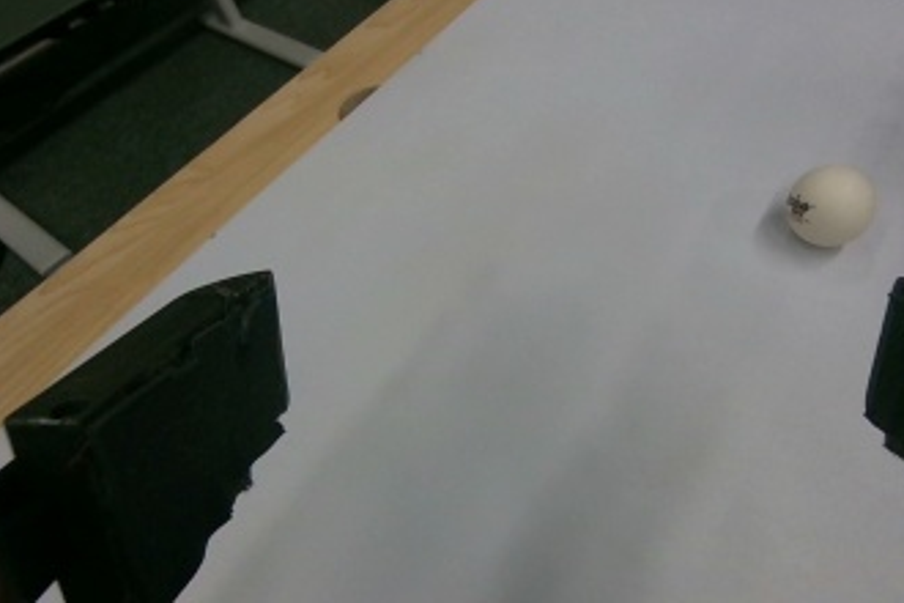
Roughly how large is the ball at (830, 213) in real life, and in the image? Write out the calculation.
Physical span ≈ 3.9 cm
Edges: (830, 165), (830, 248)
Apparent span = 248 - 165 = 83 px
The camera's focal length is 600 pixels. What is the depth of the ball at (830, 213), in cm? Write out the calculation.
Depth = focal length × physical span / apparent span = 600 × 3.9 / 83 = 28.2 cm
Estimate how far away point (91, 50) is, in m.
1.73
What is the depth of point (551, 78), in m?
0.41
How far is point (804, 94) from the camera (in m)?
0.37
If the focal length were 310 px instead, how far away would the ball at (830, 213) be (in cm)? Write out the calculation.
Depth = focal length × physical span / apparent span = 310 × 3.9 / 83 = 14.6 cm
